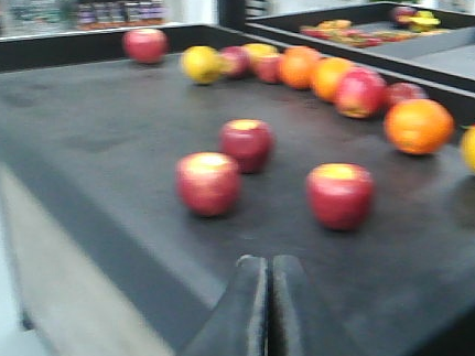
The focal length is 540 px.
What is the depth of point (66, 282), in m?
1.00
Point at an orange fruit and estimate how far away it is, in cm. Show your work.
Position in the image: (419, 126)
Opposite edges: (384, 126), (453, 126)
Span in the image = 453 - 384 = 69 px
Real span ≈ 10.9 cm
Distance = focal length * real span / span in the image = 540 * 10.9 / 69 = 85.3 cm
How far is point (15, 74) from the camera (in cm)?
125.4
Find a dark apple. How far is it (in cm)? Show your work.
Position in the image: (338, 189)
Opposite edges: (339, 163), (339, 229)
Span in the image = 229 - 163 = 66 px
Real span ≈ 8.1 cm
Distance = focal length * real span / span in the image = 540 * 8.1 / 66 = 66.3 cm
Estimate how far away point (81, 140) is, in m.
0.91
